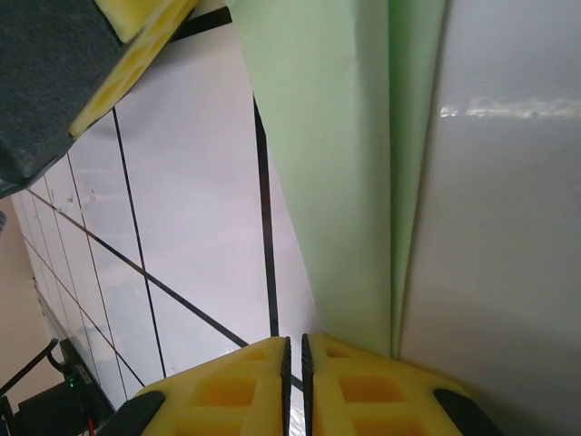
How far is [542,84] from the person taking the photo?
0.154 ft

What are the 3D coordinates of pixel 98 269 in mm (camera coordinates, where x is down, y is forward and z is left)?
(34, 252, 136)

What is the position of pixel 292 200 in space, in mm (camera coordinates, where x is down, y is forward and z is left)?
(-5, 85, -1)

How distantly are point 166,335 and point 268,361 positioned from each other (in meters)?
0.125

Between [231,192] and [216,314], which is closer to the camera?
[231,192]

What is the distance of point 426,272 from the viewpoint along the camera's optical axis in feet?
0.217

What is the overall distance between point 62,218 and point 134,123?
0.677 ft

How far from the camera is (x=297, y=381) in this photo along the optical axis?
0.106 metres

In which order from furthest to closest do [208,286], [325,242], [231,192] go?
[208,286], [231,192], [325,242]

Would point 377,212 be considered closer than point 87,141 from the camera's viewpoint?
Yes

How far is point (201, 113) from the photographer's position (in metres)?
0.107

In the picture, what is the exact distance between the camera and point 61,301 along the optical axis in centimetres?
43.4

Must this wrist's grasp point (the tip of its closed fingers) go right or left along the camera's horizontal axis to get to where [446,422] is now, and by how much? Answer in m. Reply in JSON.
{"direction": "right", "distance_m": 0.022}

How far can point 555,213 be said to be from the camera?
1.95 inches

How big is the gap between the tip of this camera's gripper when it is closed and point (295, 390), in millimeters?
21

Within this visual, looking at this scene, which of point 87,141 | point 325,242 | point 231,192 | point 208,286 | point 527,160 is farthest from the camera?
point 87,141

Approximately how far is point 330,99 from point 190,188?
2.79 inches

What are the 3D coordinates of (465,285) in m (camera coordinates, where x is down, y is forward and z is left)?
(0.011, 0.061, -0.030)

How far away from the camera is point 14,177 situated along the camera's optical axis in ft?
0.223

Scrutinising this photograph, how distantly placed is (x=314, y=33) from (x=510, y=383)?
0.232ft

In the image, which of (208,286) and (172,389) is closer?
(172,389)

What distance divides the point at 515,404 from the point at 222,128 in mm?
91

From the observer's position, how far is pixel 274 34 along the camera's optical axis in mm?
74

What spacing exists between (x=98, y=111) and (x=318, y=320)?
0.071m

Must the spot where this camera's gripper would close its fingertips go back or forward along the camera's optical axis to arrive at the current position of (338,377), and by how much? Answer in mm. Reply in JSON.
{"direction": "back", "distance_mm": 25}

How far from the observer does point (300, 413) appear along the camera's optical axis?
108mm

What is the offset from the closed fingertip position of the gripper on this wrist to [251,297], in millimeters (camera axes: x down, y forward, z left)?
(-11, 20, 14)
